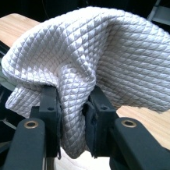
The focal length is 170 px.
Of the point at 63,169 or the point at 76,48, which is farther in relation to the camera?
the point at 63,169

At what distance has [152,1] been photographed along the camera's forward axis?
1.802m

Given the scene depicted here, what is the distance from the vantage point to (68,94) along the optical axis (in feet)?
0.281

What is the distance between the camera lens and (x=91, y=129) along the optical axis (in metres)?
0.083

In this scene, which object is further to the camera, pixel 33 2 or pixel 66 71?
pixel 33 2

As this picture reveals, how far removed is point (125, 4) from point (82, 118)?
1803mm

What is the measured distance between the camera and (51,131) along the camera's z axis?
72mm

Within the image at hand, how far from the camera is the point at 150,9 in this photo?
184.4 centimetres

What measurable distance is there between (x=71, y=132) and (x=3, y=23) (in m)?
0.654

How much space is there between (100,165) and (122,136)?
0.254 m

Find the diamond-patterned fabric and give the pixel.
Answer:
(93, 57)

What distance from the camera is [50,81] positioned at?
9.1 cm

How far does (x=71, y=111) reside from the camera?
0.280 ft

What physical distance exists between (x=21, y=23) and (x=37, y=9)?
1.082 meters

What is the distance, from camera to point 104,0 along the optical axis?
5.852 feet

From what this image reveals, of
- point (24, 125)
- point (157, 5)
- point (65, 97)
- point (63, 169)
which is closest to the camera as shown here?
point (24, 125)

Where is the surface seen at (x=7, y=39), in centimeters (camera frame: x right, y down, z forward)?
(-25.6, -15.2, 52.7)

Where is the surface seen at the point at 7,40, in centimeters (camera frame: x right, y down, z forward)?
(-25.4, -14.5, 52.2)
